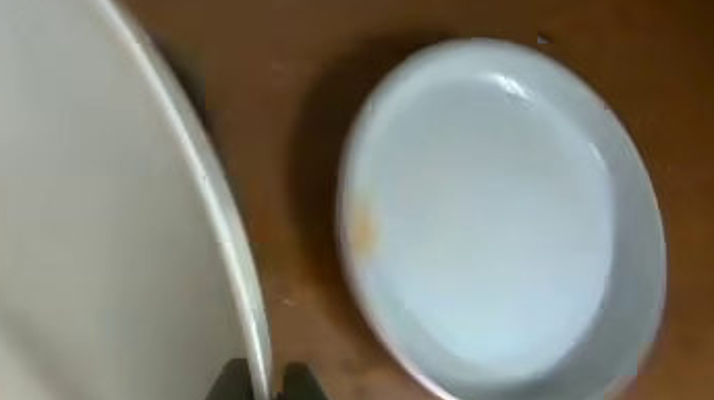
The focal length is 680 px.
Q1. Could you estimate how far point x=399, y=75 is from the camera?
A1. 33.2 cm

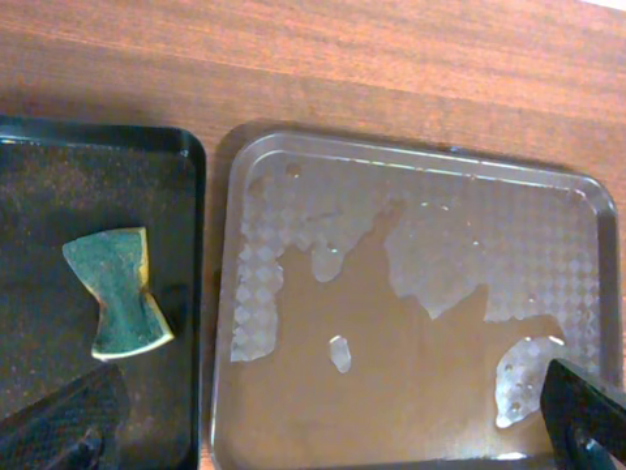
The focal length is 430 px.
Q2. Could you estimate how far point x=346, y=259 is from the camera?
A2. 38.6 cm

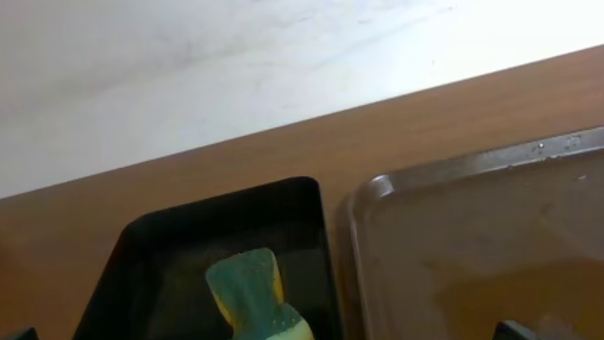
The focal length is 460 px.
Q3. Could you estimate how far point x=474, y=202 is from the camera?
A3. 38.4 cm

